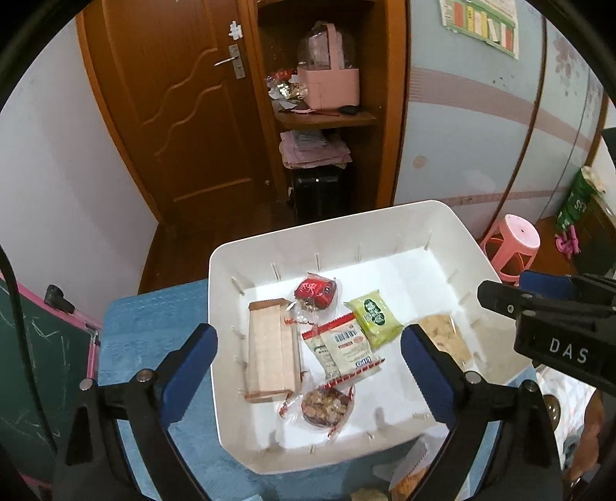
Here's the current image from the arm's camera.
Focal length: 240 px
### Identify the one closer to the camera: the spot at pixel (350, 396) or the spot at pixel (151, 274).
The spot at pixel (350, 396), it seems.

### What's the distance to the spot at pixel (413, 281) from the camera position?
It's about 0.315 m away.

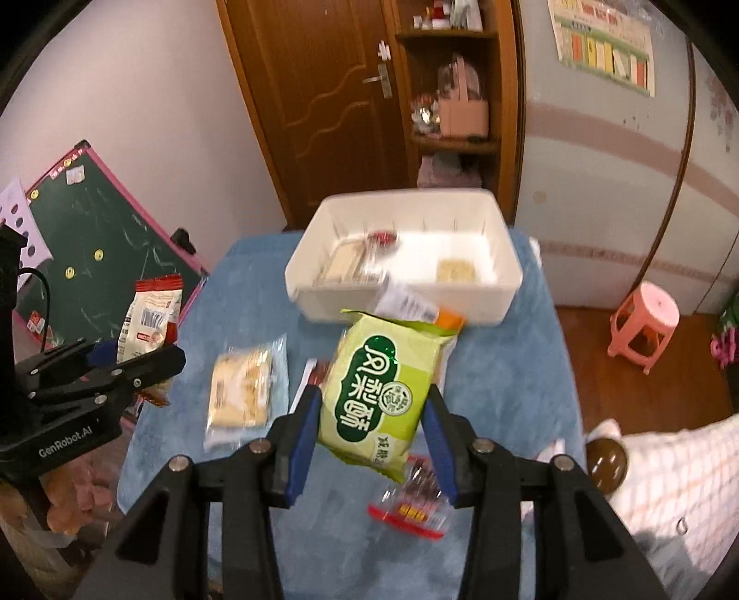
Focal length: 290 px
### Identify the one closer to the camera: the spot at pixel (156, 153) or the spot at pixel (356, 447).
The spot at pixel (356, 447), it seems.

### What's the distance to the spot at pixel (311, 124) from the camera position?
It's about 1.290 m away.

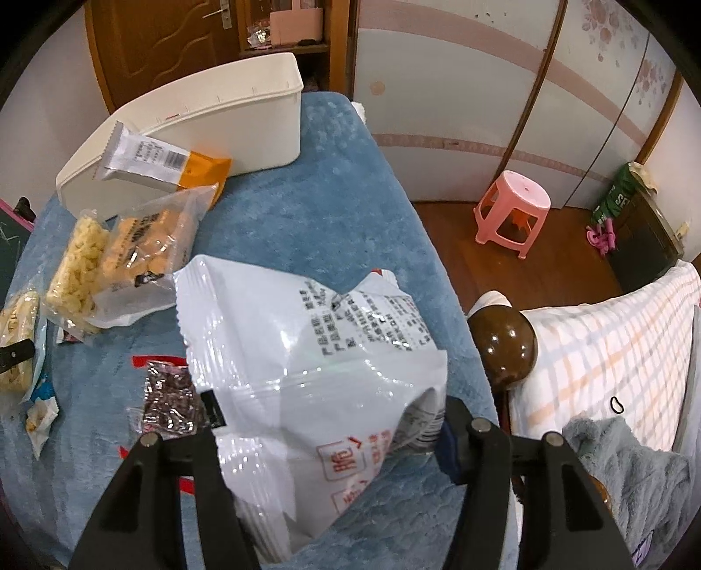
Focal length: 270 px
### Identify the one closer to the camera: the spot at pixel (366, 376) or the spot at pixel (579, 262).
The spot at pixel (366, 376), it seems.

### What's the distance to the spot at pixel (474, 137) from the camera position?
It's about 0.881 m away.

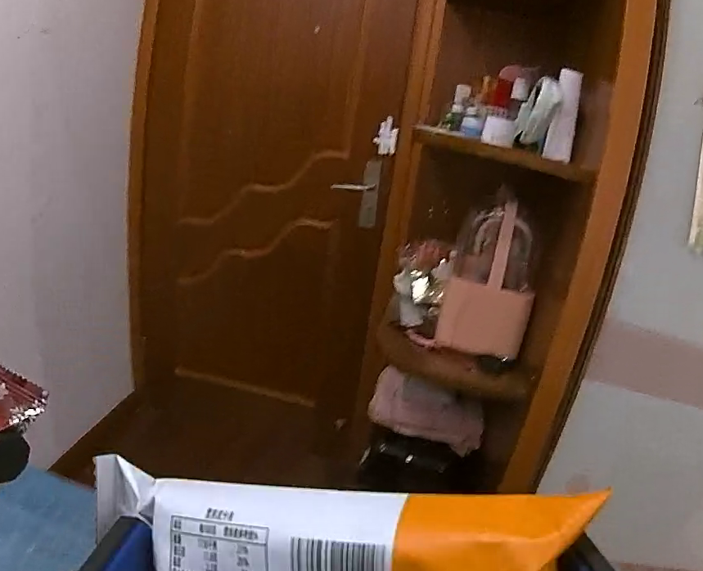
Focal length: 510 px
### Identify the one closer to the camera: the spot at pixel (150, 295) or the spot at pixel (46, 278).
The spot at pixel (46, 278), it seems.

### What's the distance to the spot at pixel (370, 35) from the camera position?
It's about 1.302 m away.

